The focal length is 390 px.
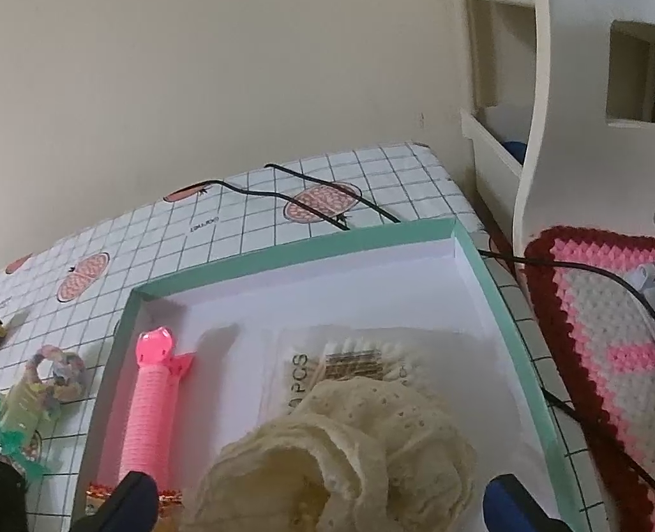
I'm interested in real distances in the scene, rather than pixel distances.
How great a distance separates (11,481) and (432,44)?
0.54 m

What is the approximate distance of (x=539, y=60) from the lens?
0.539 feet

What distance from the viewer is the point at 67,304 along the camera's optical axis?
32.6 cm

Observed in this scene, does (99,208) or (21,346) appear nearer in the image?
(21,346)

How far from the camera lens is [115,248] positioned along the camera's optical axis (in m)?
0.38

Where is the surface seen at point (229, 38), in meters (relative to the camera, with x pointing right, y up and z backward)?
(-0.101, 0.255, -0.369)

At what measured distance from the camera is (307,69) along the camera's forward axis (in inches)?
15.70

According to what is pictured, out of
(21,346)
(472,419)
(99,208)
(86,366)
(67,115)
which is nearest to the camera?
(472,419)

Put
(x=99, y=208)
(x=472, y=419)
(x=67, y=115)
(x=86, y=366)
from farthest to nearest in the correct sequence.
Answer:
(x=99, y=208), (x=67, y=115), (x=86, y=366), (x=472, y=419)

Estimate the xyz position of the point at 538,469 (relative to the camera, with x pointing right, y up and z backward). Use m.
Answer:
(0.097, -0.086, -0.141)

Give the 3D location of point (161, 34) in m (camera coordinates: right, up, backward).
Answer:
(-0.175, 0.269, -0.355)

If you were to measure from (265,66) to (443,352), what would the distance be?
1.166 ft

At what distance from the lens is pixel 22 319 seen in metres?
0.34

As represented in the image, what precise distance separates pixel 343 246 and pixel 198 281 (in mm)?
102

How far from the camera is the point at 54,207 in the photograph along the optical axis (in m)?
0.46

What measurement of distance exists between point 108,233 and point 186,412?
0.31 metres

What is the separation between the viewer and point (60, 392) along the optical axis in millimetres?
220

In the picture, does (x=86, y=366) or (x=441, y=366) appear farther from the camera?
(x=86, y=366)

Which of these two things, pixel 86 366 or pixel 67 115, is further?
pixel 67 115

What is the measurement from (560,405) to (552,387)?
0.043 feet

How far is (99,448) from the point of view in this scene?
0.584 feet

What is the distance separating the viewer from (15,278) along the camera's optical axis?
0.43 m

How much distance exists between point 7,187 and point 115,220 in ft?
0.67
